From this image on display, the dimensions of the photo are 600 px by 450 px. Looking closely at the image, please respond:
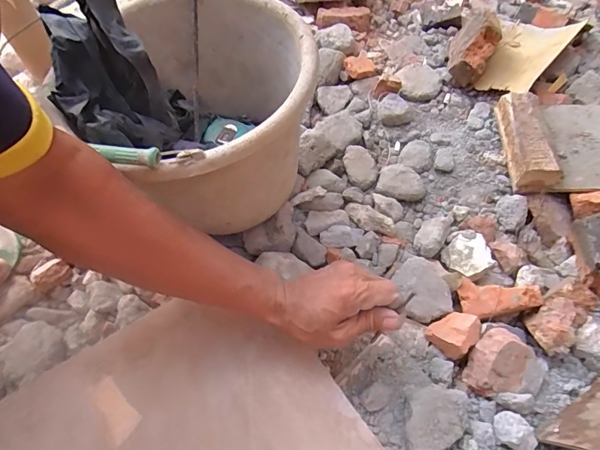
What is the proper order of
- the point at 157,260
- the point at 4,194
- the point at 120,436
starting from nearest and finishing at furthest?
the point at 4,194
the point at 157,260
the point at 120,436

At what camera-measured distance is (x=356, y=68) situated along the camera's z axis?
72.3 centimetres

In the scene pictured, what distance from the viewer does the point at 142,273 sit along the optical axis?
0.37 meters

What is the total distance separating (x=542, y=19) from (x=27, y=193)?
87.8cm

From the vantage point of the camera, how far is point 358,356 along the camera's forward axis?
47.7 cm

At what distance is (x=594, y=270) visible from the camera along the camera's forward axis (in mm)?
495

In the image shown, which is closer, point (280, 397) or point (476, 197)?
point (280, 397)

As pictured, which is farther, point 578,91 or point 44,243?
point 578,91

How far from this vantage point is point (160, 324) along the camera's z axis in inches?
18.16

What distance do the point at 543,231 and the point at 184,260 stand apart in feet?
1.53

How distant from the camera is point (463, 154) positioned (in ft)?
2.10

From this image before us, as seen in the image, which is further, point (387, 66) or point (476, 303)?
point (387, 66)

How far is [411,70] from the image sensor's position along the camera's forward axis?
0.73 metres

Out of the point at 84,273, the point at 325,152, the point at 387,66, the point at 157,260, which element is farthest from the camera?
the point at 387,66

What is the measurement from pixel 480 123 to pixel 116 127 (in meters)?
0.53

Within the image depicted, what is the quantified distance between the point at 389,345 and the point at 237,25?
1.363 ft

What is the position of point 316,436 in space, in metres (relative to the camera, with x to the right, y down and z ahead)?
(0.017, 0.189, 0.392)

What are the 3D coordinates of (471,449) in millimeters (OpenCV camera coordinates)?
(166, 215, 410)

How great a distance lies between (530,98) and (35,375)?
2.365 feet

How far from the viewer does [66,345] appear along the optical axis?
0.52 meters

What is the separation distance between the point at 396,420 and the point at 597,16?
34.29 inches

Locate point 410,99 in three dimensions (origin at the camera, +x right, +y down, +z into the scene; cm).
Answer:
(18.7, -21.1, 70.6)

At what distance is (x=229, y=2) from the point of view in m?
0.50
